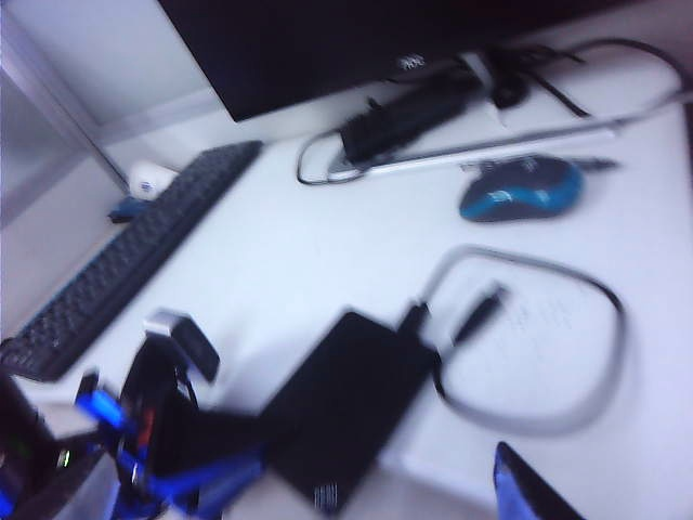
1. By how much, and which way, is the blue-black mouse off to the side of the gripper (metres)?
0.140 m right.
